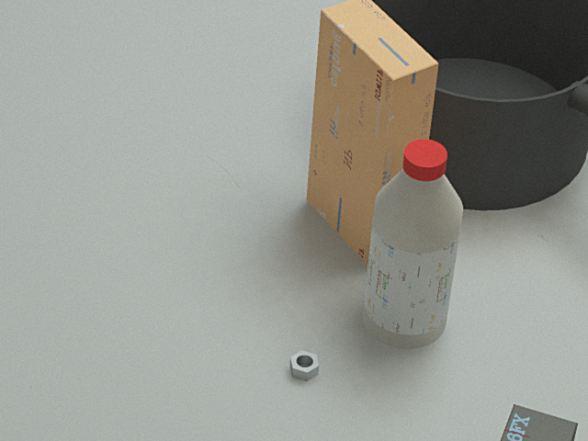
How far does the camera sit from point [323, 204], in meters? 1.56 m
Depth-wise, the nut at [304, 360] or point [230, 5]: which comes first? The nut at [304, 360]
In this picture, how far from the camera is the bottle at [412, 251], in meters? 1.41 m
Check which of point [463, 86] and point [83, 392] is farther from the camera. Point [463, 86]
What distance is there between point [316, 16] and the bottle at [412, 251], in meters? 0.42 m
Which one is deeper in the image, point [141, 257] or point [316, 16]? Point [316, 16]
